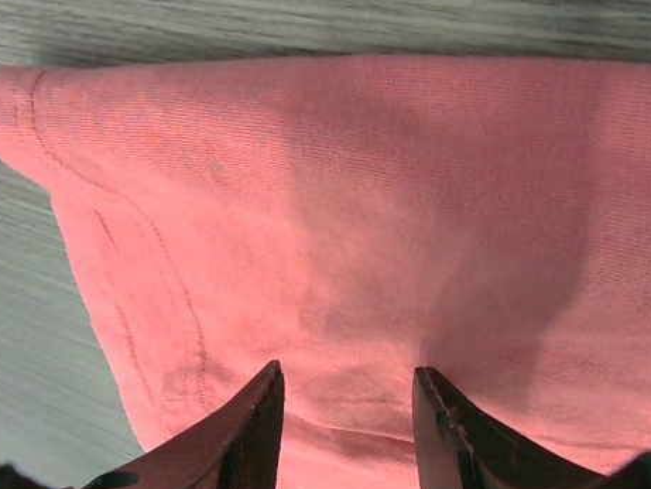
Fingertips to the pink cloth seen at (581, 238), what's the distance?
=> Around 70 mm to the pink cloth seen at (581, 238).
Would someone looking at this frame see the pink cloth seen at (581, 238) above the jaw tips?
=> Yes.
